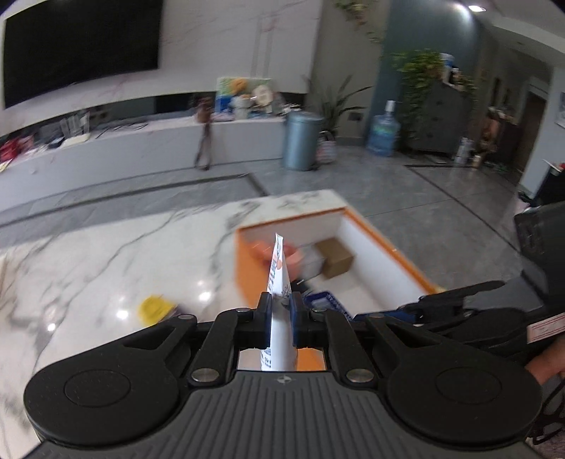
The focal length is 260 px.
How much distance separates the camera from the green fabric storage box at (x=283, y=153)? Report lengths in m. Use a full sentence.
The camera can't see the green fabric storage box from here.
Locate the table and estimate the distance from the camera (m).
(x=106, y=254), 0.46 m
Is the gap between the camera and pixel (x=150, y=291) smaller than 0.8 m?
Yes.
